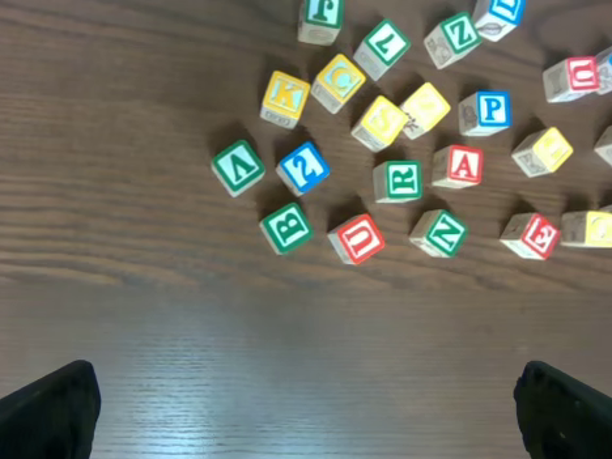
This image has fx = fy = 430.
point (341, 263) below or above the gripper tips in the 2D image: above
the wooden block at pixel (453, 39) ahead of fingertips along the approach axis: 315 millimetres
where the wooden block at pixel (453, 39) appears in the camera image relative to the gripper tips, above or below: above
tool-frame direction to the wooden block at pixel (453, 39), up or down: up
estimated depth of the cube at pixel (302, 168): 324 millimetres
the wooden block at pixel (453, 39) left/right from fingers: 123 millimetres to the right
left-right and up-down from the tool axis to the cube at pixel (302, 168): 1 millimetre to the left, 24 millimetres down
